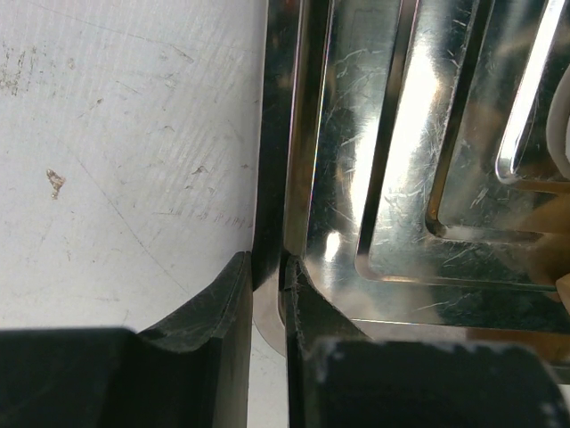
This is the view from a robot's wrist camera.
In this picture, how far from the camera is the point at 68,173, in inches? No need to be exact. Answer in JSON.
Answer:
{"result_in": 5}
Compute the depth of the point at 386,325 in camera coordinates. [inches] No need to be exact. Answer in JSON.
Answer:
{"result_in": 7}
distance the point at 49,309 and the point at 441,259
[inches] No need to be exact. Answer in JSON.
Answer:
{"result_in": 7}
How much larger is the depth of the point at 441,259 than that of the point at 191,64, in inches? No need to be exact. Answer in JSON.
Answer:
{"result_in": 1}
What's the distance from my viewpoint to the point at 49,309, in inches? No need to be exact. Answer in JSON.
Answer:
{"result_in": 7}
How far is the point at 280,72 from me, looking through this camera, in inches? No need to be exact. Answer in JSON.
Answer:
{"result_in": 5}
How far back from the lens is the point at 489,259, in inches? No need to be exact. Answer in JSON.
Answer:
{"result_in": 6}
